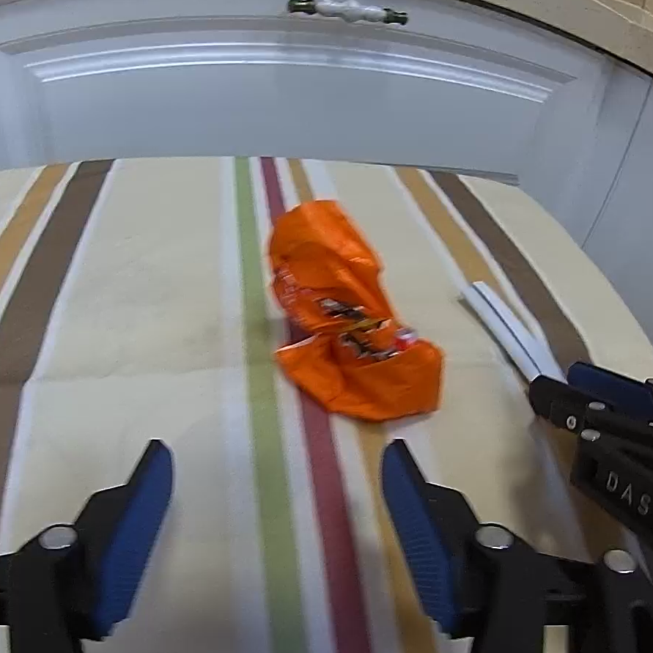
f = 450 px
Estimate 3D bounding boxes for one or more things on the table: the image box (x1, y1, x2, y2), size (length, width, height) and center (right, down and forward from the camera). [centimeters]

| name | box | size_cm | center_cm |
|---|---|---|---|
| orange plastic wrapper | [269, 200, 443, 421] | [7.6, 2.9, 6.6] | [0.8, 0.2, 16.4] |

